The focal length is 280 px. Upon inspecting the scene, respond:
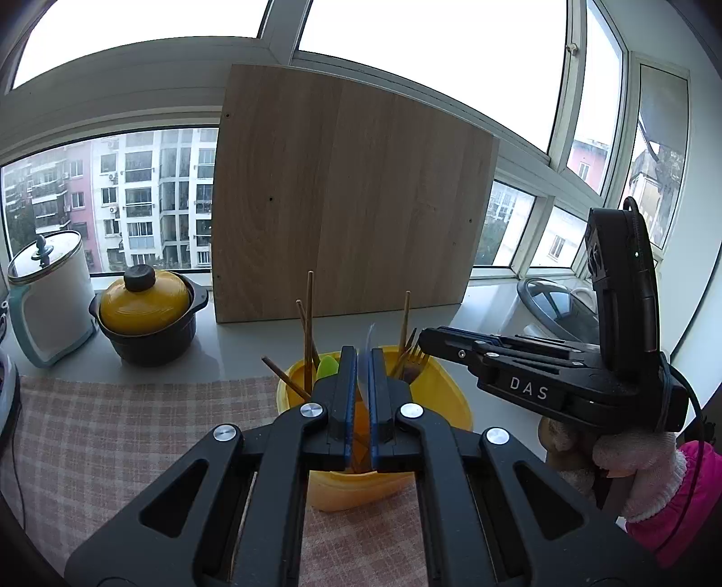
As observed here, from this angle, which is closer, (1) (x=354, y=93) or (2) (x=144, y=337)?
(2) (x=144, y=337)

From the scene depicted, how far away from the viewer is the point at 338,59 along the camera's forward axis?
1.249 feet

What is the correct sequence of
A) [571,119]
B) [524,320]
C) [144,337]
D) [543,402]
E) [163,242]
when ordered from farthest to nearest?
[571,119] > [163,242] > [524,320] > [144,337] > [543,402]

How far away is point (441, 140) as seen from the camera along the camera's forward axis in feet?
1.495

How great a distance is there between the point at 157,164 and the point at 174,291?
25.2cm

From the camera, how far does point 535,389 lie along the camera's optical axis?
98 mm

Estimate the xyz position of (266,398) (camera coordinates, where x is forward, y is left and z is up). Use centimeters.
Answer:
(32.2, 12.3, -14.6)

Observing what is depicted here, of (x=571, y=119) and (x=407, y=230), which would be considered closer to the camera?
(x=407, y=230)

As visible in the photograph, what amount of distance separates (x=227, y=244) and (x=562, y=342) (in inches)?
16.97

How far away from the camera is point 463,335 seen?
6.86 inches

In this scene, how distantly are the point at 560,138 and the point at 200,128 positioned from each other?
3.371ft

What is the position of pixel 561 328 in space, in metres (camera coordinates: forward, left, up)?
(0.337, -0.299, -0.065)

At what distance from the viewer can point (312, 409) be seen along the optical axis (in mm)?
78

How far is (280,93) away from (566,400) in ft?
1.462

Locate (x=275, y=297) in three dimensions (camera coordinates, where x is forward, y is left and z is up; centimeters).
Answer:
(45.0, 14.6, -2.0)

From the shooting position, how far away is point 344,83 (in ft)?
1.132

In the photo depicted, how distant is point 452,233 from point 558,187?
54.8 centimetres

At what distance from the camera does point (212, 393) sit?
30.3 cm

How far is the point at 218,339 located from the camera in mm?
391

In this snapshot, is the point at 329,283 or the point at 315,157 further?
the point at 329,283

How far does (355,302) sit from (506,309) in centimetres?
45.0

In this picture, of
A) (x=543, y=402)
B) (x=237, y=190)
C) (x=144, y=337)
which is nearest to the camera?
(x=543, y=402)

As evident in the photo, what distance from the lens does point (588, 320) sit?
0.360 m
